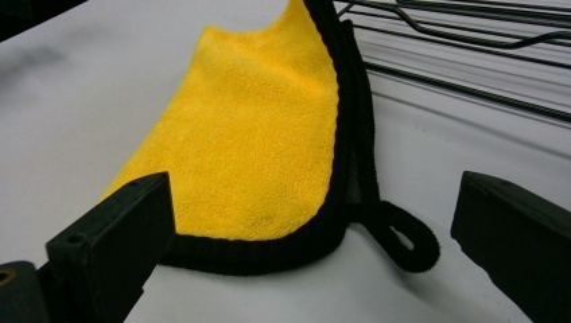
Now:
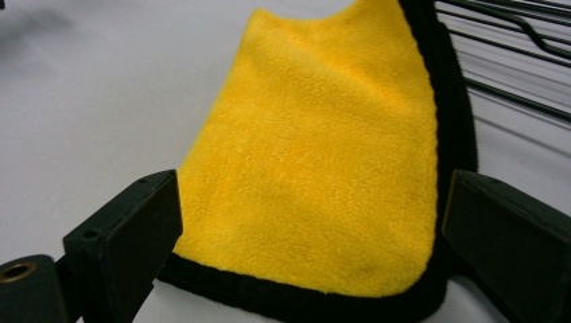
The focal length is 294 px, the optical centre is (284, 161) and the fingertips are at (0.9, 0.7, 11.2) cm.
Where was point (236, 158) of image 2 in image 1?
[177, 145]
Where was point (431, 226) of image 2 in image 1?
[327, 181]
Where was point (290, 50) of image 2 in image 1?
[231, 56]
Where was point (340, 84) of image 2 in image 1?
[268, 78]
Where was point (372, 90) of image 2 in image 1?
[296, 81]
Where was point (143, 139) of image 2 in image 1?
[109, 141]
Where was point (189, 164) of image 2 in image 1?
[137, 153]
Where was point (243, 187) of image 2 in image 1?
[180, 167]
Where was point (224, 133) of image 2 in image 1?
[170, 127]
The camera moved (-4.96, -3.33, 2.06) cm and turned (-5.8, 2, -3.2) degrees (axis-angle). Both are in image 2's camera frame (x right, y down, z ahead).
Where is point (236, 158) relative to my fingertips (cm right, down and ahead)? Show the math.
Same point in image 1: (177, 145)
Lens distortion: small
With the camera's turn undone = (177, 145) rotated by (5.8, -2, 3.2) degrees = (166, 108)
Disparity in x = 166 − 236 = -70 px
Pixels from centre = 166 − 284 = -118 px
Depth = (focal length × move right − pixels from centre × move ahead) ÷ disparity = (294 × (-4.96) − (-118) × 2.06) ÷ (-70) = (-1458.24 − (-243.08)) ÷ (-70) = -1215.16 ÷ (-70) = 17.4 cm
Right of the camera = (x − centre x) × depth ÷ focal length = (236 − 284) × 17.4 ÷ 294 = -2.8 cm
Down from the camera = (y − centre y) × depth ÷ focal length = (158 − 161) × 17.4 ÷ 294 = -0.2 cm
From the fingertips = (right, down, depth) − fingertips = (-2.8, -0.2, 17.4) − (0.9, 0.7, 11.2) = (-3.7, -0.9, 6.2) cm
Would closing now pinch that exact spot? no
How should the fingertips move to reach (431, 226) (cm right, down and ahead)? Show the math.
Same point in image 1: (327, 181)
Lens distortion: small
With the camera's turn undone = (327, 181) rotated by (5.8, -2, 3.2) degrees = (316, 153)
Disparity in x = 316 − 431 = -115 px
Pixels from centre = 316 − 284 = 32 px
Depth = (focal length × move right − pixels from centre × move ahead) ÷ disparity = (294 × (-4.96) − 32 × 2.06) ÷ (-115) = (-1458.24 − 65.92) ÷ (-115) = -1524.16 ÷ (-115) = 13.3 cm
Right of the camera = (x − centre x) × depth ÷ focal length = (431 − 284) × 13.3 ÷ 294 = 6.7 cm
Down from the camera = (y − centre y) × depth ÷ focal length = (226 − 161) × 13.3 ÷ 294 = 2.9 cm
From the fingertips = (right, down, depth) − fingertips = (6.7, 2.9, 13.3) − (0.9, 0.7, 11.2) = (5.8, 2.2, 2.1) cm
Would closing now pinch that exact spot? no
